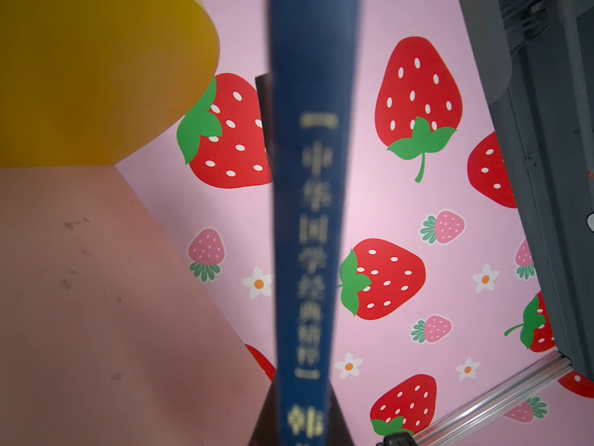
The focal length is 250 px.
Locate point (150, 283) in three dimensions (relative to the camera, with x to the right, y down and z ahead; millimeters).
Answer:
(-114, 45, 195)

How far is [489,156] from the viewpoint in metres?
0.49

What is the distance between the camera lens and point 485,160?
490 millimetres

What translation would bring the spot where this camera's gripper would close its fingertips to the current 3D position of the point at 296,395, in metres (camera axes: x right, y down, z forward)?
(-0.001, -0.021, -0.041)

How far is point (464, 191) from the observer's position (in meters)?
0.50

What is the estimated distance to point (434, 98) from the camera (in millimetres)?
459

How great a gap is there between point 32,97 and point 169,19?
63 millimetres

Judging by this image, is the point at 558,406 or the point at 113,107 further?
the point at 558,406

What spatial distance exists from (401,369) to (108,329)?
23.65 inches

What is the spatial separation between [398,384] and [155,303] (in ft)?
1.94

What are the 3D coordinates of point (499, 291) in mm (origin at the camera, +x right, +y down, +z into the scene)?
(457, 145, 546)

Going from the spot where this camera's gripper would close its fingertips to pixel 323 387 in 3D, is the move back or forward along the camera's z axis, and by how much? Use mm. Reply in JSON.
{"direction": "back", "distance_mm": 42}

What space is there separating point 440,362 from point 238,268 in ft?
1.68

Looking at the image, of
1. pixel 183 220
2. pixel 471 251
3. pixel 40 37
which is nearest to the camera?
pixel 40 37

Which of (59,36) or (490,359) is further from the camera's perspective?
(490,359)

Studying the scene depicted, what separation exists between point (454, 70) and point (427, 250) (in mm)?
316

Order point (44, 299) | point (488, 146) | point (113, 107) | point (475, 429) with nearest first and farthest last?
1. point (44, 299)
2. point (113, 107)
3. point (488, 146)
4. point (475, 429)

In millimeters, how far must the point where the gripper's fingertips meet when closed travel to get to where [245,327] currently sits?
444

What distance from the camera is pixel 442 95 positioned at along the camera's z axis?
1.508 feet

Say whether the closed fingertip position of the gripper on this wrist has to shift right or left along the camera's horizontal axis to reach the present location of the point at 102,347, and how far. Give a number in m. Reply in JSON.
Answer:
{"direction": "left", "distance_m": 0.107}

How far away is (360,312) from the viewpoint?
519 millimetres

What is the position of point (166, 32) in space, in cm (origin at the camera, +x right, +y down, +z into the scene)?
(-5.8, -7.8, 11.4)

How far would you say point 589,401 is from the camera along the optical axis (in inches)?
20.11

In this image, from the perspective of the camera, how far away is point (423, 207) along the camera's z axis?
0.49 m

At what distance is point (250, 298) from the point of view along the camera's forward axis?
48.8 centimetres

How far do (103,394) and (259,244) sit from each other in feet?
1.15

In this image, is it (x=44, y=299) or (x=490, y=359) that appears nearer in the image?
(x=44, y=299)
